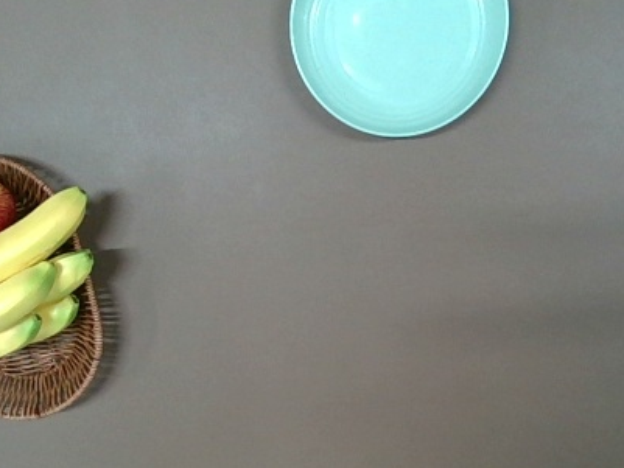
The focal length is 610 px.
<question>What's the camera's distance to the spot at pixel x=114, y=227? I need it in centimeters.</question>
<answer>Maybe 63.5cm.</answer>
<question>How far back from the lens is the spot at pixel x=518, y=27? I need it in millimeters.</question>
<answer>582mm, roughly.</answer>
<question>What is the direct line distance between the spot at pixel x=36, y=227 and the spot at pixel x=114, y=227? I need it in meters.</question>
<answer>0.083m</answer>
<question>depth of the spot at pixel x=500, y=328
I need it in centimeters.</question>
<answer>Close to 61.4cm.</answer>
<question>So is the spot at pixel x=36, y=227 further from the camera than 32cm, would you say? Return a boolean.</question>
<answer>true</answer>
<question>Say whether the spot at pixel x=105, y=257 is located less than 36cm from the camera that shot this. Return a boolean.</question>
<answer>false</answer>
